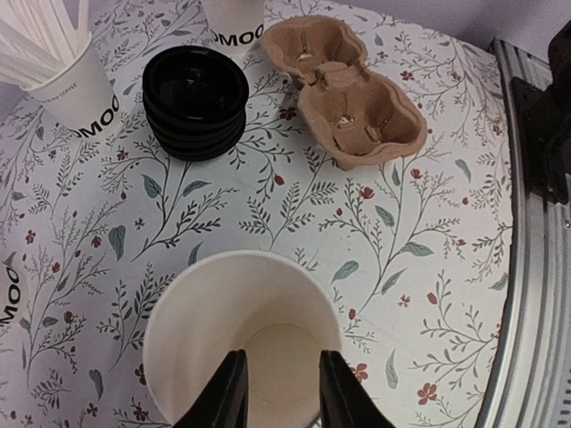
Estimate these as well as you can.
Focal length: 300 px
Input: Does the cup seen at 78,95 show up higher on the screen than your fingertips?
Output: Yes.
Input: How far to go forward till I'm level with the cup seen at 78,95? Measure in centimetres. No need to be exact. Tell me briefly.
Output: Approximately 19 centimeters.
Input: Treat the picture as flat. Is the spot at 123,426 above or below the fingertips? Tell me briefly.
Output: The spot at 123,426 appears below the fingertips in the picture.
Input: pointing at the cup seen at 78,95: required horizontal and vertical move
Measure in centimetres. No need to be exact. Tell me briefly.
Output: Correction is 20 centimeters left and 9 centimeters up.
